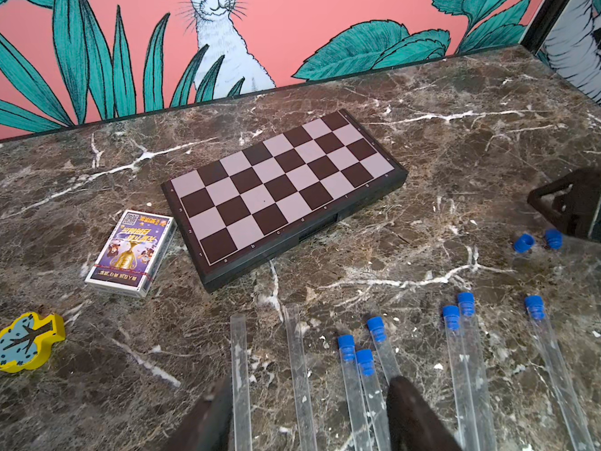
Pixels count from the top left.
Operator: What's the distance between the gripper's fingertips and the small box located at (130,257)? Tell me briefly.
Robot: 30.1cm.
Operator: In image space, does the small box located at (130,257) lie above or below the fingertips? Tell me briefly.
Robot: In the 2D image, the small box located at (130,257) is above the fingertips.
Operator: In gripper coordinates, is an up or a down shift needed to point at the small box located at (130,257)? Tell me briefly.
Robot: It's down in the gripper's frame.
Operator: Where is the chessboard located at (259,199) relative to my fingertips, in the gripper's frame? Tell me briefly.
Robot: Move 5.4cm left, 5.8cm down and 27.2cm forward.
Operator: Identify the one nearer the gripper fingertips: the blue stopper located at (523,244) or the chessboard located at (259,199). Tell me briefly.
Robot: The chessboard — that one's closer.
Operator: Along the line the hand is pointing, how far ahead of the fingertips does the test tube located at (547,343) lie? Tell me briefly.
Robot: I'd say 15.7cm.
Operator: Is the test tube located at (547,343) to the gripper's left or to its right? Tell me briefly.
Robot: Right, no doubt.
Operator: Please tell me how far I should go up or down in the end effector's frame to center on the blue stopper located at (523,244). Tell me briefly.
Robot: Move 9.8cm down.
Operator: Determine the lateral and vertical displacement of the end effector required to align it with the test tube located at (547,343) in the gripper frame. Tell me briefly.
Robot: It's 24.6cm right and 15.7cm down.
